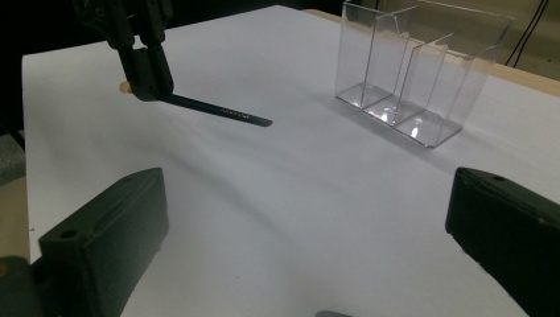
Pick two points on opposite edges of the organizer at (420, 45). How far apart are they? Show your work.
True size ≈ 13.1 cm
Edges: (338, 55), (482, 84)
Size in the image = √((482 - 338)² + (84 - 55)²) = 147 px
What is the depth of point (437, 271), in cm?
17.0
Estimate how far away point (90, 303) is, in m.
0.055
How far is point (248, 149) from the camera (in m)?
0.262
